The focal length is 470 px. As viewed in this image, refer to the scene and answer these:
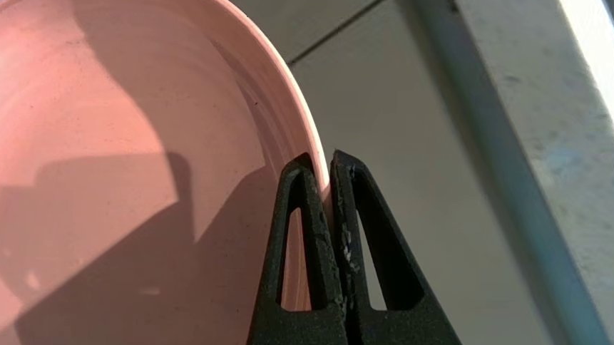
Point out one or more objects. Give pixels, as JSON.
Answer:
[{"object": "large shallow pink plate", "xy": [49, 211]}]

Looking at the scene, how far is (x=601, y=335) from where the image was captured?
0.25 metres

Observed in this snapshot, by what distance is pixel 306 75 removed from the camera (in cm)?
33.4

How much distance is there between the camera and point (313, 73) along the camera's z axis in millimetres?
330

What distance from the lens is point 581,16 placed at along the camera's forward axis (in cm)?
21.7
